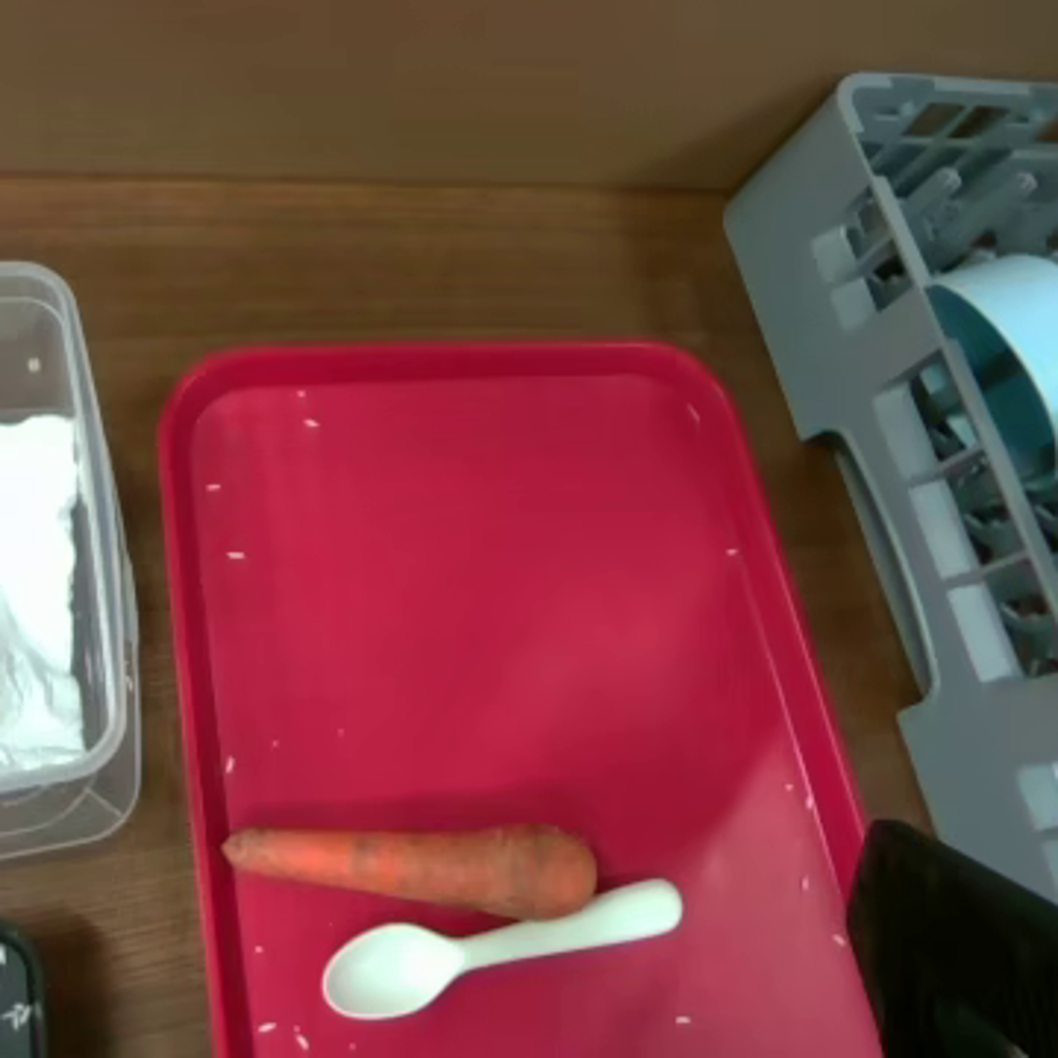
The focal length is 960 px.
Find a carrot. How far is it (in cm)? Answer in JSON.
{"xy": [515, 871], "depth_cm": 36.9}
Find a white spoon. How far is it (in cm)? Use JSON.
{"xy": [389, 971], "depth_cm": 36.9}
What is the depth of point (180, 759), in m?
0.391
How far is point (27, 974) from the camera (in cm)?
35.0
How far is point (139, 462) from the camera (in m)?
0.434
